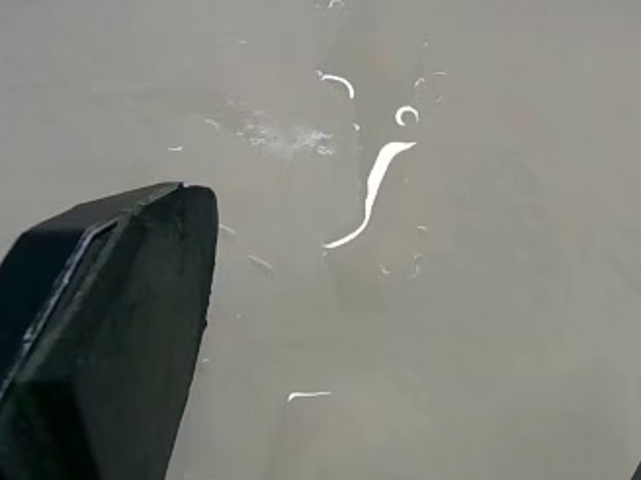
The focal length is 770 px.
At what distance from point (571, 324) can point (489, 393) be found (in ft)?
0.066

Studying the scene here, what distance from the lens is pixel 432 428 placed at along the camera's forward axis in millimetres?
114

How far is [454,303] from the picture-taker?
123mm

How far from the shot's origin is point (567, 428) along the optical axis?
0.119m

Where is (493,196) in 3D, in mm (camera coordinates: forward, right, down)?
(130, 30, -8)

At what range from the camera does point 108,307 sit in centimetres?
6.8

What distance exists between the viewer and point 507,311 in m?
0.124

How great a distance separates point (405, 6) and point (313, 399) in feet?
0.232

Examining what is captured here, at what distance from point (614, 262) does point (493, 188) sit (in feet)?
0.085

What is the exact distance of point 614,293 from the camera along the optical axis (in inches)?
5.08

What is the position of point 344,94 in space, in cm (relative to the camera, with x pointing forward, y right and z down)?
(13.0, 0.4, -2.5)

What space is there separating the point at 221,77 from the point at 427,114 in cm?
3.5

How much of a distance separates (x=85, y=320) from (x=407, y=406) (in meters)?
0.062

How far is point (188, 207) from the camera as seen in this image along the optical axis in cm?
9.1

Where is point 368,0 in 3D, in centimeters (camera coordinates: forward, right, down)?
(13.4, 0.9, -4.2)

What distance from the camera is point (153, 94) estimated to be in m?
0.120

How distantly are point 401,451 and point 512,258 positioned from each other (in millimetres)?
38

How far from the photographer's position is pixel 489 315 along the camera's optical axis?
4.87 inches
